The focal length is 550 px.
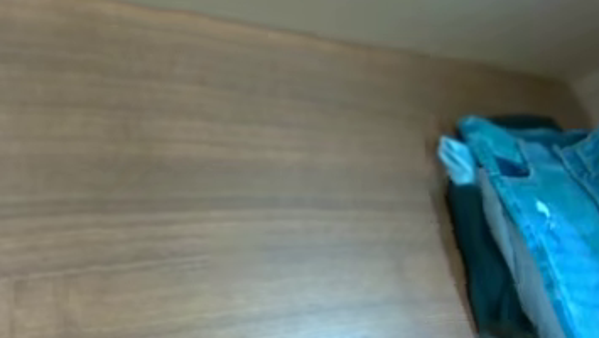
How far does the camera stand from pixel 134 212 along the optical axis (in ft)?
1.413

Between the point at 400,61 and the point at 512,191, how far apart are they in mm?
216

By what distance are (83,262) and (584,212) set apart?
24.05 inches

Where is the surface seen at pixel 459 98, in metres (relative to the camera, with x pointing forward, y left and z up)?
(0.795, -0.215, 0.097)

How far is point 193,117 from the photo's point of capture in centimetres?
51.1

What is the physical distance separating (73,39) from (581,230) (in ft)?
1.992

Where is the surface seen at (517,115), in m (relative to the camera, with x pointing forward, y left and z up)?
(0.850, -0.309, 0.078)

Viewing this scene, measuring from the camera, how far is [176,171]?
0.472 metres

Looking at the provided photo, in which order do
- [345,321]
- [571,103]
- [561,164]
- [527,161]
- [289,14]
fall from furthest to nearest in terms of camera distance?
[571,103]
[561,164]
[527,161]
[289,14]
[345,321]

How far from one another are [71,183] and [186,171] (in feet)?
0.341

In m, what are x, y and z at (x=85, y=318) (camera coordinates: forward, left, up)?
(0.371, 0.152, -0.106)

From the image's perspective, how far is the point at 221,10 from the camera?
0.584 m

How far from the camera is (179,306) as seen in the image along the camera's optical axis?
41.8 cm

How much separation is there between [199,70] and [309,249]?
206 millimetres

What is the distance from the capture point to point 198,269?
1.448 feet

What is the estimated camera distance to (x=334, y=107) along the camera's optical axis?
635mm

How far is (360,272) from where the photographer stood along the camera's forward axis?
1.777 ft

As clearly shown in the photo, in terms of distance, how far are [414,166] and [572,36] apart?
361mm

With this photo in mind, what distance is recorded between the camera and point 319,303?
498 millimetres

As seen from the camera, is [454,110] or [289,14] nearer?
[289,14]

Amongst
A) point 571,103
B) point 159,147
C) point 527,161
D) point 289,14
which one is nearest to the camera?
point 159,147

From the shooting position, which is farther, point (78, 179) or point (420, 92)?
point (420, 92)

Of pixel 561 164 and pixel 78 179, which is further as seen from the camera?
pixel 561 164
